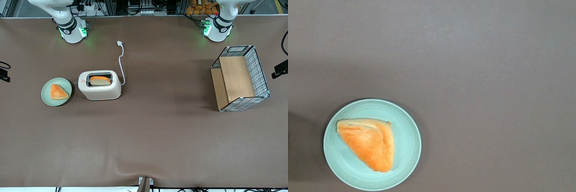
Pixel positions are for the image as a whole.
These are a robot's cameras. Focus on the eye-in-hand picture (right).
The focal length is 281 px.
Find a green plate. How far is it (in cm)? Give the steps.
Position in the image: (404, 145)
Edges: (323, 145), (421, 145)
Apparent size = 421 − 323 = 98 px
Actual size ≈ 20.2 cm
Distance from the camera = focal length × actual size ÷ apparent size = 281 × 20.2 ÷ 98 = 57.9 cm
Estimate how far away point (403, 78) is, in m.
0.568
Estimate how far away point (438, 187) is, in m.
0.620
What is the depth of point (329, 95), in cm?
57.3
